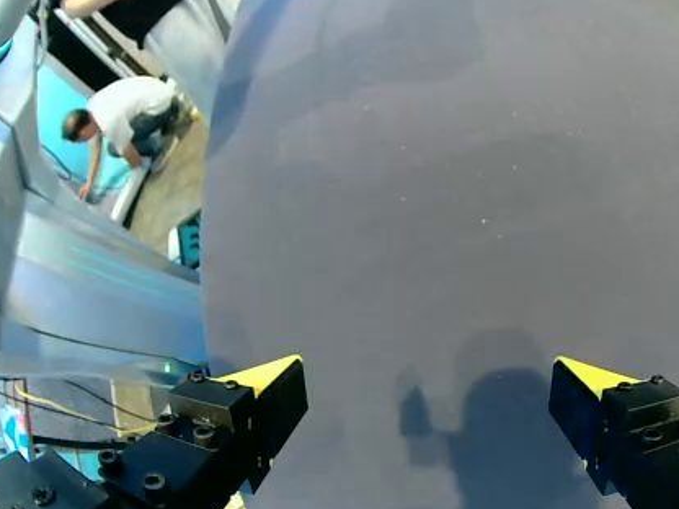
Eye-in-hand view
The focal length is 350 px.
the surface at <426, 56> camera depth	34.8 cm
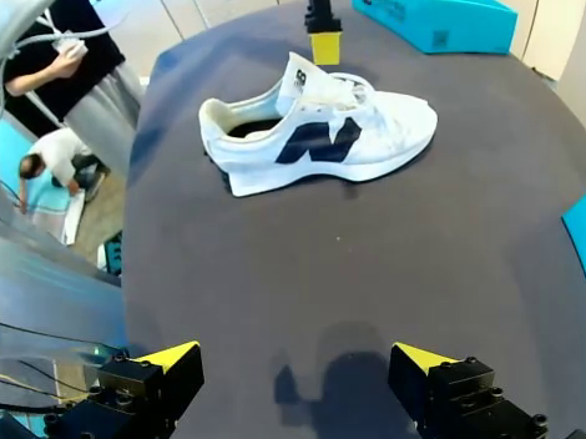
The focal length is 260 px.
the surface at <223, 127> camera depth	29.6 cm
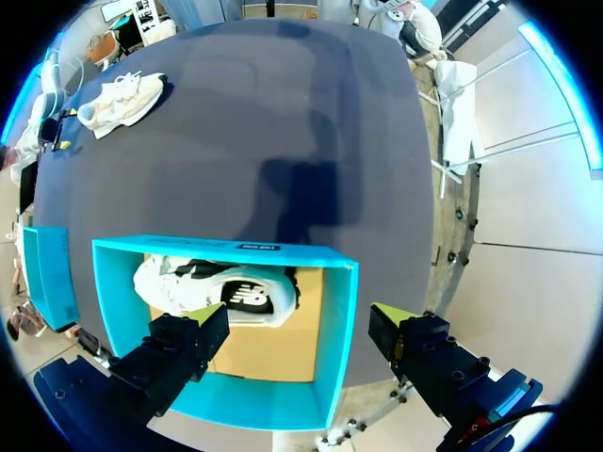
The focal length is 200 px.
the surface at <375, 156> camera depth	34.3 cm
